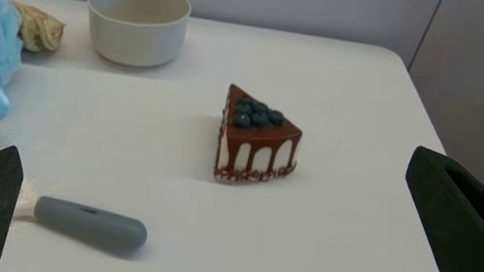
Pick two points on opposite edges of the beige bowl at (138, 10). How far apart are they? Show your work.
True span ≈ 10.5 cm
Edges: (89, 23), (186, 23)
Apparent span = 186 - 89 = 97 px
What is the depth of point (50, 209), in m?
0.381
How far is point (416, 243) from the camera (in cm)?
42.2
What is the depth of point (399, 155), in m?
0.514
